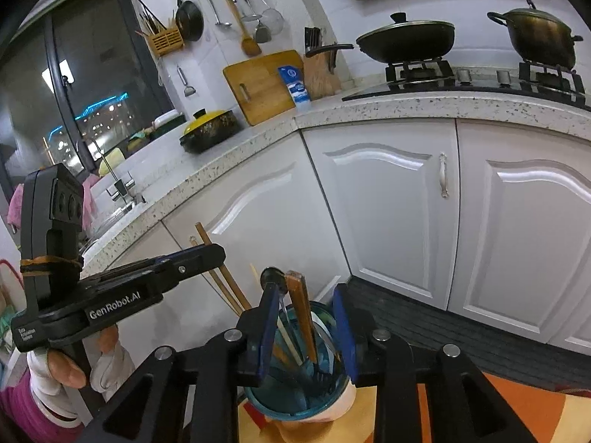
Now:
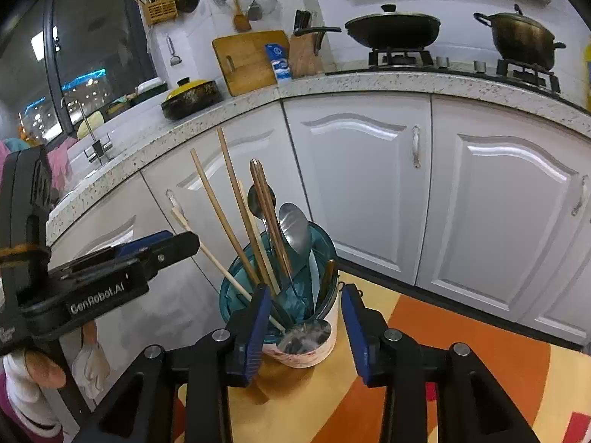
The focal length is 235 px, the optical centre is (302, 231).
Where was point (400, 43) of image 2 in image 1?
[416, 54]
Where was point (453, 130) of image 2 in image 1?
[481, 156]
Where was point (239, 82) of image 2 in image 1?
[255, 110]
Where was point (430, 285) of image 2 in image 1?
[461, 310]
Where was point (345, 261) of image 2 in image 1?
[377, 286]
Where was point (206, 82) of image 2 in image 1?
[222, 113]
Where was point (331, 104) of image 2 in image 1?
[352, 134]
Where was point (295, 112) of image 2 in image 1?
[315, 142]
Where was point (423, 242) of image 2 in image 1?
[454, 270]
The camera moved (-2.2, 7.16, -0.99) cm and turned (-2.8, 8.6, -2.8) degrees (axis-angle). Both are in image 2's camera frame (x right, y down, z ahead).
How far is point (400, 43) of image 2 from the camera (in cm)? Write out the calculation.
Same point in image 1: (416, 54)
Lens distortion: too large to triangulate
Depth ≈ 49.2 cm
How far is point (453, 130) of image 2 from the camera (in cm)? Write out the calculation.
Same point in image 1: (481, 156)
Lens distortion: too large to triangulate
Depth ≈ 39.7 cm
